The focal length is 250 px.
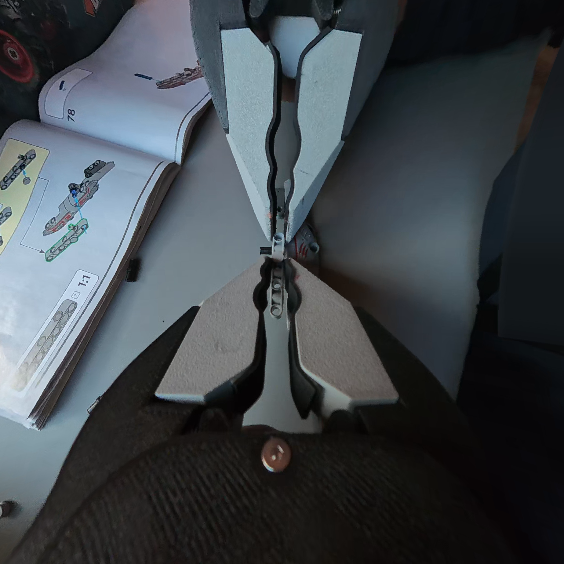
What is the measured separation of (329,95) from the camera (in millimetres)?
119

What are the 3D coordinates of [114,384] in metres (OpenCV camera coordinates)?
(-0.046, 0.028, 0.067)

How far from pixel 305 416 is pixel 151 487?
4.29 inches

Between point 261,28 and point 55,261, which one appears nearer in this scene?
point 261,28

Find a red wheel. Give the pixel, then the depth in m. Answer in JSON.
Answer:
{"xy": [9, 55], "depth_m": 0.173}

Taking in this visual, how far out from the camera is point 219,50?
0.379 ft

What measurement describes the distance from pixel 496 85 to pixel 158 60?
0.310 m

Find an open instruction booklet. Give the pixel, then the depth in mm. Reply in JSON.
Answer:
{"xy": [97, 212], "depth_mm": 172}

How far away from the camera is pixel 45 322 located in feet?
0.509

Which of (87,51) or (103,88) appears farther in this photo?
(87,51)

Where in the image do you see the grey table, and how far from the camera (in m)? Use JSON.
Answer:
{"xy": [208, 212], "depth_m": 0.187}

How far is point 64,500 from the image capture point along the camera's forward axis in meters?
0.046

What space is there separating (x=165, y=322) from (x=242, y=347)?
0.353ft

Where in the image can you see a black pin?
(264,251)

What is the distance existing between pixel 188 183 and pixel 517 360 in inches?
10.23

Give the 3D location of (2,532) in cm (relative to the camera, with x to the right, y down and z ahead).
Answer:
(-15.0, 13.5, 12.9)

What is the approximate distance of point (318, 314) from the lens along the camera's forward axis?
0.300ft

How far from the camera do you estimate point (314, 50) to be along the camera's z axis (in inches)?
4.41

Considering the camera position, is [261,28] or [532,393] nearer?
[261,28]

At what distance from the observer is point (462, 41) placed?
22.0 cm

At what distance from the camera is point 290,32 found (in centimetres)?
12.5
